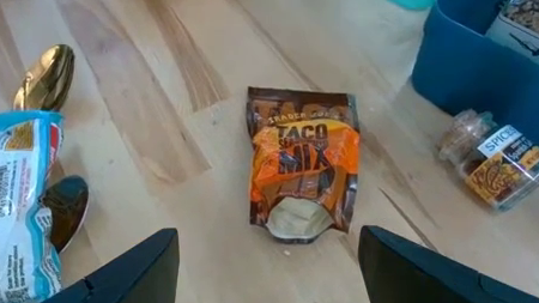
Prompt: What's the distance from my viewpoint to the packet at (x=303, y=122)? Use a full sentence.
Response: The depth of the packet at (x=303, y=122) is 27.1 cm.

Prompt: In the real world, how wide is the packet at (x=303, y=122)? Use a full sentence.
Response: For the packet at (x=303, y=122), the width is 6.3 cm.

